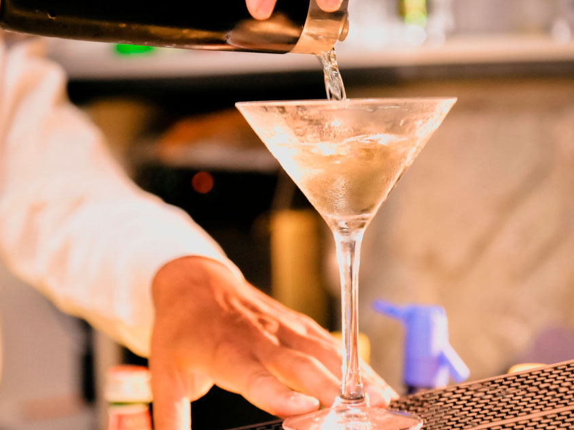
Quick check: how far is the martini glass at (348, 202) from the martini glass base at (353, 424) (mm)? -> 124 millimeters
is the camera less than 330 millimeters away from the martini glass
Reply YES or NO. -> NO
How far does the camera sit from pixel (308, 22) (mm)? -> 670 millimeters
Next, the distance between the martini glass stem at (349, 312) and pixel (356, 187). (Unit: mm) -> 68 millimeters
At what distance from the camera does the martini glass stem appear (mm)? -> 674 millimeters
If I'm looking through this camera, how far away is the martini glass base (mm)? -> 644 millimeters
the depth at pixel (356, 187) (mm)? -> 692 millimeters
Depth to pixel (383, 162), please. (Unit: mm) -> 685 millimeters
